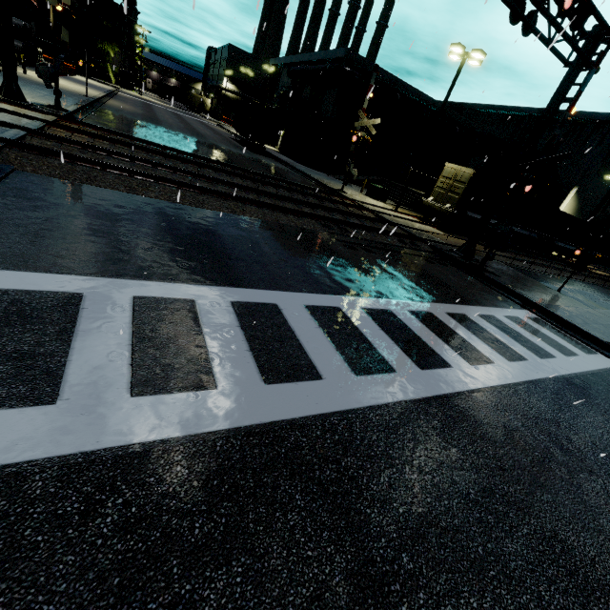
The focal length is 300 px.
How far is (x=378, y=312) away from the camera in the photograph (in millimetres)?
6559

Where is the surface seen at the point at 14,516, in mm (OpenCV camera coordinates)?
(-1867, 1358, 1962)

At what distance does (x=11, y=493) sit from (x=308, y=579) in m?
2.11

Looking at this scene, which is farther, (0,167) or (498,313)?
(498,313)

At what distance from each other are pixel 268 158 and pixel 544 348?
2835 centimetres

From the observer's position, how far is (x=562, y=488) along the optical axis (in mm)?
3748

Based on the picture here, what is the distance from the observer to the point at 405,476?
10.4 ft

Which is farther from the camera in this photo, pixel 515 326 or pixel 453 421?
pixel 515 326

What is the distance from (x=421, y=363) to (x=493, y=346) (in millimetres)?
2825

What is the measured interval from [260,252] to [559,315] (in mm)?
10333

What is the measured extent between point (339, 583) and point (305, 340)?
2.93 meters

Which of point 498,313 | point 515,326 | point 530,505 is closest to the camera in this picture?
point 530,505

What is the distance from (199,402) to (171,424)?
1.18 ft

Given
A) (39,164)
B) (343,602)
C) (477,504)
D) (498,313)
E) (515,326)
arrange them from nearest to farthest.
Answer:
(343,602)
(477,504)
(39,164)
(515,326)
(498,313)

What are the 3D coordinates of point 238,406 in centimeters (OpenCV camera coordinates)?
(-71, 108, 326)

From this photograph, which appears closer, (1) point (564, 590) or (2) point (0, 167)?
(1) point (564, 590)

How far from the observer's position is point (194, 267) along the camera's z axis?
565cm

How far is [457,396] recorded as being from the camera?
186 inches

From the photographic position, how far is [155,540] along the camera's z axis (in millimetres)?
2080

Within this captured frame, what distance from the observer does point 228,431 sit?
297cm

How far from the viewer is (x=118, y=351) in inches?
133

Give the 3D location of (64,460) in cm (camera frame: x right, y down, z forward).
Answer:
(-183, 118, 231)

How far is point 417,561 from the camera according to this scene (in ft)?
8.19
